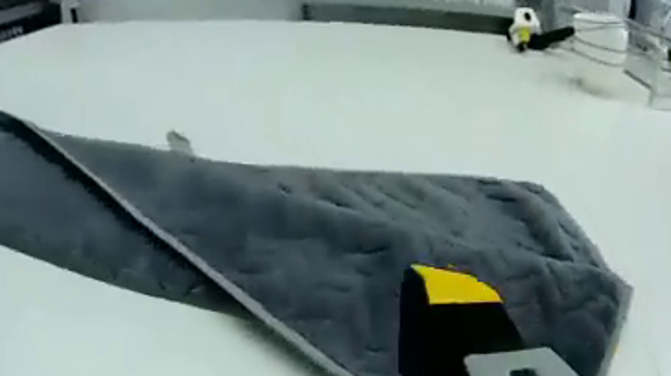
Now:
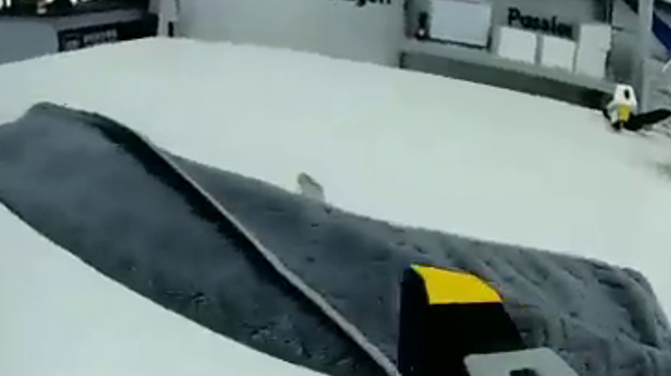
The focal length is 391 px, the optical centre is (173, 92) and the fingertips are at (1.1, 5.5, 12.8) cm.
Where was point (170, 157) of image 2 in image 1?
[52, 137]
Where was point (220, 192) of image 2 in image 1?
[94, 161]
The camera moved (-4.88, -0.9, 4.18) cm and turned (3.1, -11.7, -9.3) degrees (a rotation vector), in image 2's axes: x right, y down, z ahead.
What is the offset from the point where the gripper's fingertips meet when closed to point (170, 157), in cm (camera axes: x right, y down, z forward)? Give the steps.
Match in image 1: (52, 137)
Lens distortion: too large to triangulate
Estimated depth: about 38.5 cm
Right of the camera = (x - centre x) * depth / focal length = (170 - 173) * 38.5 / 391 = -0.3 cm
Down from the camera = (y - centre y) * depth / focal length = (157 - 92) * 38.5 / 391 = 6.4 cm
From the fingertips = (right, down, depth) - fingertips = (-0.3, 6.4, 38.5) - (1.1, 5.5, 12.8) = (-1.4, 0.9, 25.7) cm
Between the fingers? no
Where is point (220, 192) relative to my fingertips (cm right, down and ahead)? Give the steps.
Match in image 1: (94, 161)
Lens distortion: small
Corrected for the turn = (94, 161) rotated by (-3.1, 11.7, 9.3) degrees = (163, 174)
Parallax in x = 163 - 220 = -57 px
Pixels from centre = 163 - 173 = -10 px
Depth = (focal length * move right - pixels from centre * move ahead) / parallax = (391 * (-4.88) - (-10) * 4.18) / (-57) = (-1908.08 - (-41.8)) / (-57) = -1866.28 / (-57) = 32.7 cm
Right of the camera: about 4.0 cm
Down from the camera: about 8.7 cm
From the fingertips = (right, down, depth) - fingertips = (4.0, 8.7, 32.7) - (1.1, 5.5, 12.8) = (2.9, 3.2, 19.9) cm
Between the fingers? no
